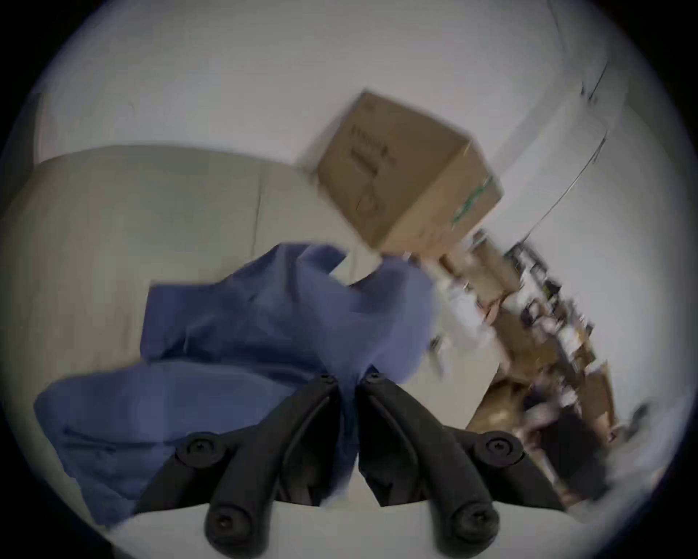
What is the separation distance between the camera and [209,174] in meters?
0.49

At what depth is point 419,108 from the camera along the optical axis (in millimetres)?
849

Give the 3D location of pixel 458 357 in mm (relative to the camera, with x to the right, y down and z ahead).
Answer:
(339, 241, 558)

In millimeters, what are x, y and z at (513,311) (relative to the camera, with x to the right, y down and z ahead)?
(1120, 214, 1119)

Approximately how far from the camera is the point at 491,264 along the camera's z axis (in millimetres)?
1315

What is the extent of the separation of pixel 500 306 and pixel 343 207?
1.23 m

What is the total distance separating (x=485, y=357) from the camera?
661mm

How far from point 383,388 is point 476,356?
0.74 metres

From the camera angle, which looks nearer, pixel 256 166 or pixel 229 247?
pixel 229 247

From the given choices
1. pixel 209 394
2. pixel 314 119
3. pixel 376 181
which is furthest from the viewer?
pixel 314 119

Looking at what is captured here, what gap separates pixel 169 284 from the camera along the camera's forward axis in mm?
256

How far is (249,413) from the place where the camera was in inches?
7.96

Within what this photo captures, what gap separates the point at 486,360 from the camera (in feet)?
2.15

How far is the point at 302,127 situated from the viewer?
74.3 centimetres

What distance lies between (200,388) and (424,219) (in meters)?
0.72

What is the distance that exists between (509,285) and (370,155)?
1.30 m

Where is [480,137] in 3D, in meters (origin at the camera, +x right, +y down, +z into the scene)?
(1.033, -1.131, 1.157)

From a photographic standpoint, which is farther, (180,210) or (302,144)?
(302,144)

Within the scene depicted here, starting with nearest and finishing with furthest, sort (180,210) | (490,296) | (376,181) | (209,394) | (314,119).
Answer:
(209,394), (180,210), (376,181), (314,119), (490,296)

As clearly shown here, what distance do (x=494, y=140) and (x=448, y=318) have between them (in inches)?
67.68

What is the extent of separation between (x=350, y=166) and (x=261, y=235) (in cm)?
48.5

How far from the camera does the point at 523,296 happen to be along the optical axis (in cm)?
110.8

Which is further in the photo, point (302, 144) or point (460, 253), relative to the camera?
point (460, 253)
